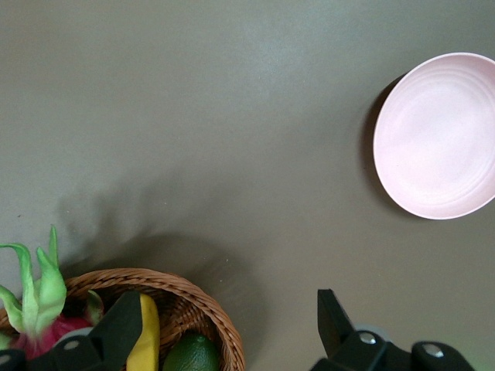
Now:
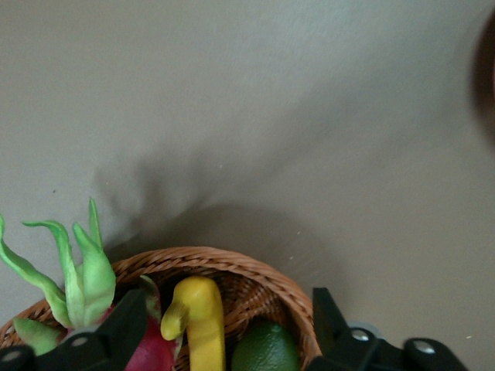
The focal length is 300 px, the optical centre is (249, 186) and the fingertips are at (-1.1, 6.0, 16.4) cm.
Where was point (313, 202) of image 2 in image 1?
[240, 236]
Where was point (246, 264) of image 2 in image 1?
[177, 284]
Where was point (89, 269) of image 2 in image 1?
[45, 283]
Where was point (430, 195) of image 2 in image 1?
[331, 234]
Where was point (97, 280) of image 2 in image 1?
[51, 292]
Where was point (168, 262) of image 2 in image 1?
[113, 280]
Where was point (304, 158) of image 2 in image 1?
[234, 200]
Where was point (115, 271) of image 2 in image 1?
[67, 286]
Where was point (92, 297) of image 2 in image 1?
[45, 307]
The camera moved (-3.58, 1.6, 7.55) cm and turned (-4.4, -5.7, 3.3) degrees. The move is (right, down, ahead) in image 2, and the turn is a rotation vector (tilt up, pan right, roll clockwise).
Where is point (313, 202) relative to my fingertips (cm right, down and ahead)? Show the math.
In image 1: (240, 236)
Lens distortion: small
Without the rotation = (240, 236) rotated by (4.4, 5.7, -3.3) degrees = (272, 212)
Shift in x = 272 - 313 = -41 px
Pixels from centre = 272 - 249 = 23 px
Depth = (focal length · move right - pixels from centre · move ahead) / shift = (300 · (-3.58) - 23 · 7.55) / (-41) = (-1074 - 173.65) / (-41) = -1247.65 / (-41) = 30.4 cm
Right of the camera = (x - centre x) · depth / focal length = (313 - 249) · 30.4 / 300 = 6.5 cm
Down from the camera = (y - centre y) · depth / focal length = (202 - 186) · 30.4 / 300 = 1.6 cm
Offset = (right, down, depth) - fingertips = (6.5, 1.6, 30.4) - (-1.1, 6.0, 16.4) = (7.6, -4.4, 14.0) cm
Between the fingers? no
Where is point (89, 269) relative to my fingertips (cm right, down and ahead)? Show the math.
In image 1: (45, 283)
Lens distortion: small
Without the rotation = (45, 283) rotated by (4.4, 5.7, -3.3) degrees = (94, 263)
Shift in y = 263 - 269 = -6 px, too small to triangulate
Depth by eye ≈ 19.9 cm
Right of the camera = (x - centre x) · depth / focal length = (89 - 249) · 19.9 / 300 = -10.6 cm
Down from the camera = (y - centre y) · depth / focal length = (269 - 186) · 19.9 / 300 = 5.5 cm
Offset = (right, down, depth) - fingertips = (-10.6, 5.5, 19.9) - (-1.1, 6.0, 16.4) = (-9.5, -0.5, 3.5) cm
Between the fingers? no
